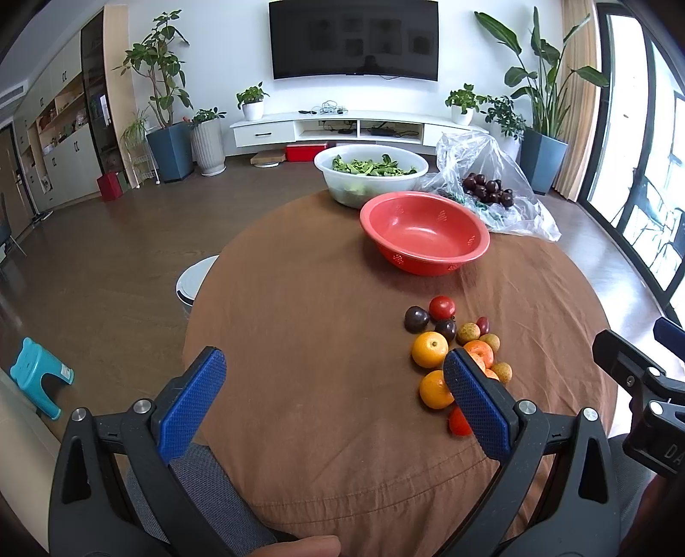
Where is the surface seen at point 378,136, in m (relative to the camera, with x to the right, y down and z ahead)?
(0.340, -1.068, 1.839)

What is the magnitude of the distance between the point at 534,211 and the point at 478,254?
0.215m

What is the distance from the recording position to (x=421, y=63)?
151.7cm

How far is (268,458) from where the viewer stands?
190mm

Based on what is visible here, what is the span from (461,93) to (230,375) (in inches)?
85.45

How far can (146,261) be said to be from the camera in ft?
4.013

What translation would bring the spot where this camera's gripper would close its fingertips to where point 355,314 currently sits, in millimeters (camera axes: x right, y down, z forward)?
(26, 13, 186)

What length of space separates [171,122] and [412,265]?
101.15 inches

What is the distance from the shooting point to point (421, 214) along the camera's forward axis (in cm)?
44.2

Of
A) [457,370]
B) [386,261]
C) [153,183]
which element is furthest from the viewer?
[153,183]

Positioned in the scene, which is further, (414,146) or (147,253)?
(414,146)

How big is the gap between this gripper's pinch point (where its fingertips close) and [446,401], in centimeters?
15.2

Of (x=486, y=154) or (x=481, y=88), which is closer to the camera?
(x=486, y=154)

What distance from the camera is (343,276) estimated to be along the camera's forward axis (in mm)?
367

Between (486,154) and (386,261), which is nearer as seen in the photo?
(386,261)

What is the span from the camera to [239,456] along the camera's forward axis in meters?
0.189

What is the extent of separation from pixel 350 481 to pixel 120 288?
1.468 metres

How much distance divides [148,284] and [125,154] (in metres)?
1.939

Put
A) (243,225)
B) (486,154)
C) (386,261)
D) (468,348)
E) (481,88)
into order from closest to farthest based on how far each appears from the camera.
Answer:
(468,348) → (386,261) → (486,154) → (243,225) → (481,88)

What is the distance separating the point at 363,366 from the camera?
10.37 inches

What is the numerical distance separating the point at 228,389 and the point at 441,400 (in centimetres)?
21.1

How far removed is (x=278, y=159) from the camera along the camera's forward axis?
2.052 meters

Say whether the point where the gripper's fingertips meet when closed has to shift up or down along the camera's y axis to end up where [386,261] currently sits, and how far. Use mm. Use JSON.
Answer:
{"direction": "up", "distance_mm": 55}

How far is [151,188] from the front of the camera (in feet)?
6.788

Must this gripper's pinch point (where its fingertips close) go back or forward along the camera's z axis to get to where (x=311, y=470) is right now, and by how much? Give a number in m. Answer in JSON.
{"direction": "forward", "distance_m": 0.052}

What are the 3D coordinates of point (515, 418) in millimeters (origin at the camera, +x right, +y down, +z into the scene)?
(54, 43, 56)

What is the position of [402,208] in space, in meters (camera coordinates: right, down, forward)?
(0.118, -0.116, 0.440)
